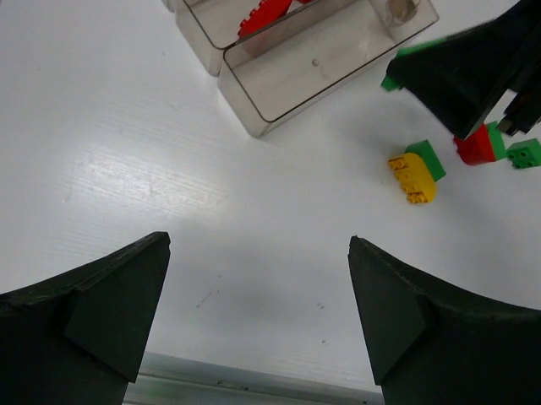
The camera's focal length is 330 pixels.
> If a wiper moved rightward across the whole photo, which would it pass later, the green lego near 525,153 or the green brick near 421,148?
the green lego
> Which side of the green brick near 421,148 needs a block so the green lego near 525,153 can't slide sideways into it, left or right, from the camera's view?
right
